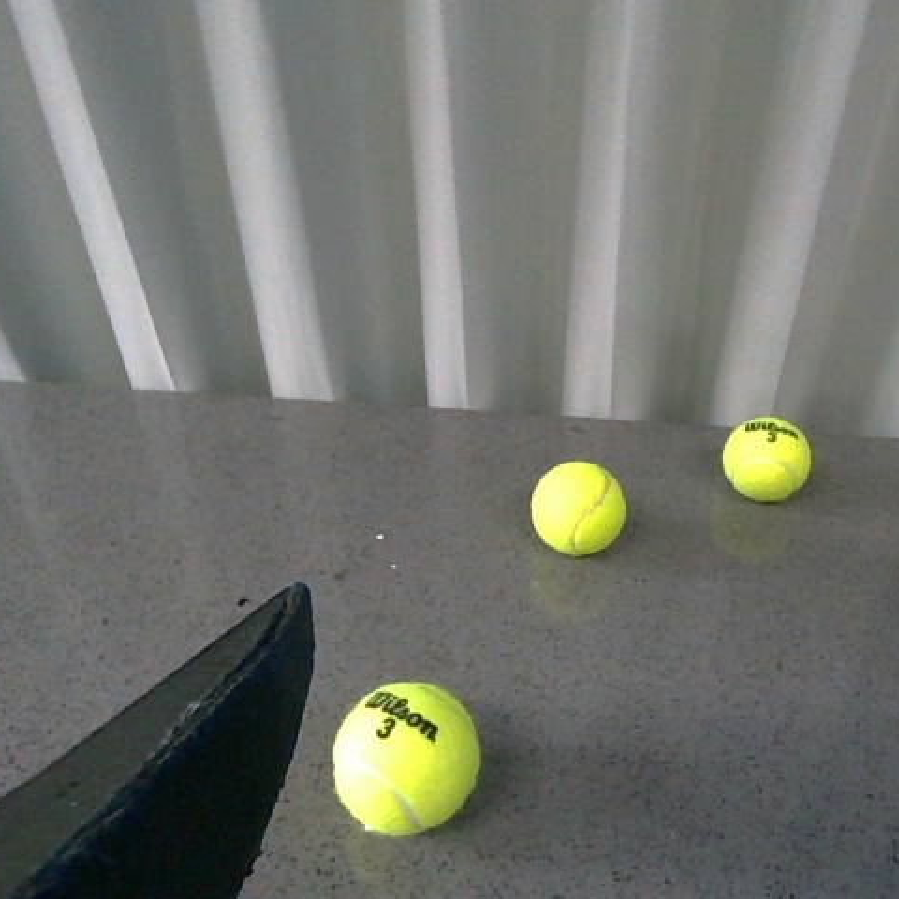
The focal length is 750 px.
breadth of the Wilson ball: 6.7 centimetres
estimated depth of the Wilson ball: 32.1 centimetres
